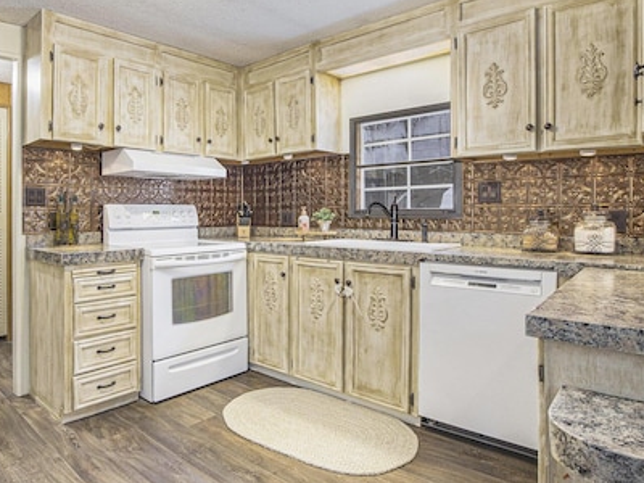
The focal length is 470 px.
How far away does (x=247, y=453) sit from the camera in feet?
7.48

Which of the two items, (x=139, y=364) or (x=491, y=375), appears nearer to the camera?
(x=491, y=375)

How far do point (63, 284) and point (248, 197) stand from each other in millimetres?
2044

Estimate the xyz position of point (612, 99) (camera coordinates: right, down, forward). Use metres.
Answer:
(1.33, -0.67, 2.35)

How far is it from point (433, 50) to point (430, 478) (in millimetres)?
2411

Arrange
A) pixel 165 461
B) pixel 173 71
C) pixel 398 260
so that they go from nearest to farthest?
pixel 165 461 < pixel 398 260 < pixel 173 71

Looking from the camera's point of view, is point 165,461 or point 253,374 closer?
point 165,461

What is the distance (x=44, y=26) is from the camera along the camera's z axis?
8.34 ft

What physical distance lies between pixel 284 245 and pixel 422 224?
0.94 meters

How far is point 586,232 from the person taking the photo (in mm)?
2550

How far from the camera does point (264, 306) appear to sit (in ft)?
10.8

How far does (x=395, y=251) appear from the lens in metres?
2.66

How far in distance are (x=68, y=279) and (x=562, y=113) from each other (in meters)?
2.72

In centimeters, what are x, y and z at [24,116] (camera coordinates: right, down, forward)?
(-191, -80, 275)

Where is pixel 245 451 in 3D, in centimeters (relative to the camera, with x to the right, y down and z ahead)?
(-38, 102, 230)

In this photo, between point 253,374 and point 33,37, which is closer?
point 33,37

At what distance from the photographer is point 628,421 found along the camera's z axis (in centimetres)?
99

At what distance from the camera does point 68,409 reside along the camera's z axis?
248 cm

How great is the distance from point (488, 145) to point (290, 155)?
4.84ft

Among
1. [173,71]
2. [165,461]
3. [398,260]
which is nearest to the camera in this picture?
[165,461]

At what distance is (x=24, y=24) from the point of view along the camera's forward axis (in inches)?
107

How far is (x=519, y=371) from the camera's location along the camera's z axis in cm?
232

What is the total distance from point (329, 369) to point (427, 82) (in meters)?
2.01
